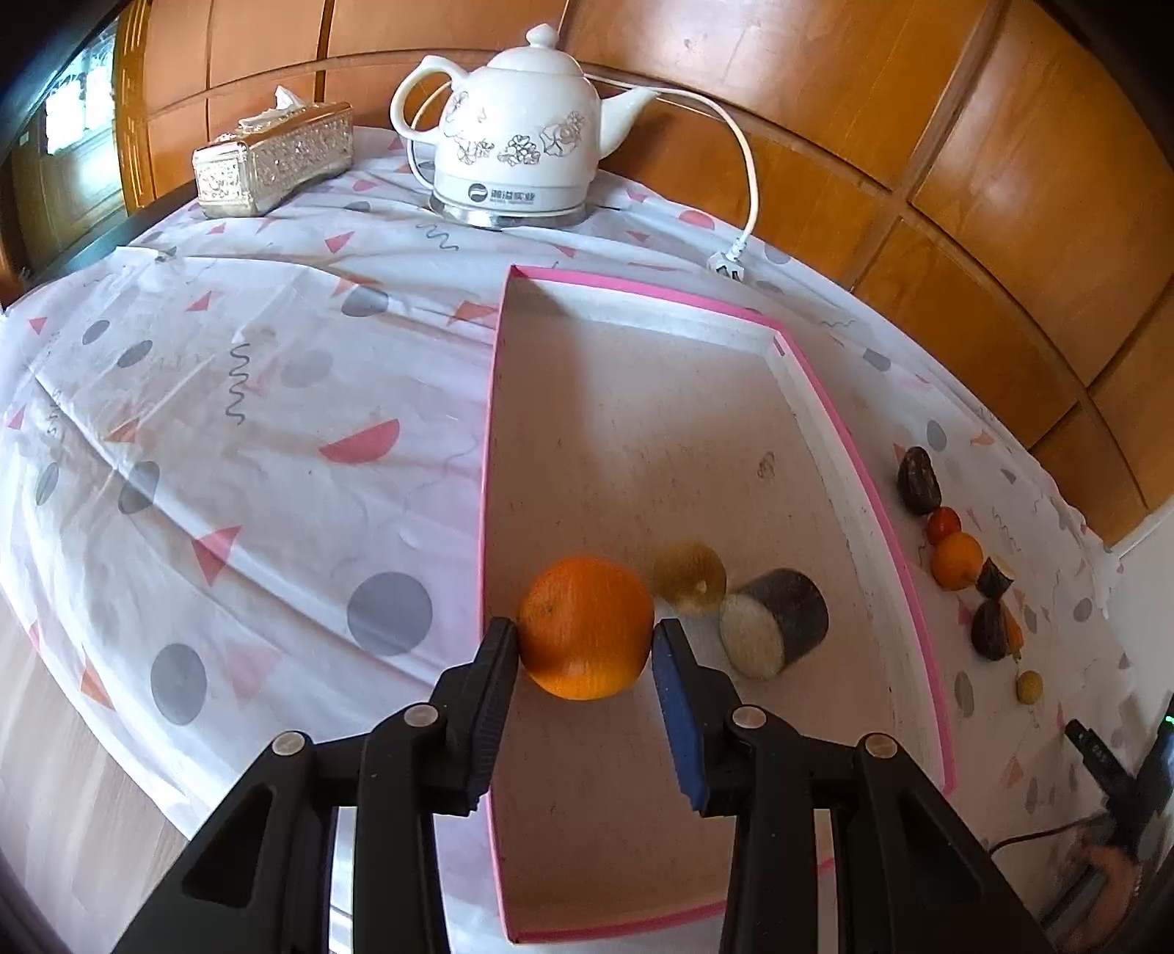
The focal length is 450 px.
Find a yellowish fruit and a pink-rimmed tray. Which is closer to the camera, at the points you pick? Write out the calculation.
Yellowish fruit: at (690, 577), depth ≈ 15.1 cm
Pink-rimmed tray: at (734, 453), depth ≈ 22.3 cm
Comparison: 15.1 < 22.3
Closer to the camera: yellowish fruit
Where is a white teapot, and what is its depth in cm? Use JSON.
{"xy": [518, 140], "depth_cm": 25.8}
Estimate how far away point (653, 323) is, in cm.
26.4
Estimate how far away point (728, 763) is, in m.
0.069
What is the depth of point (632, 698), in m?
0.145
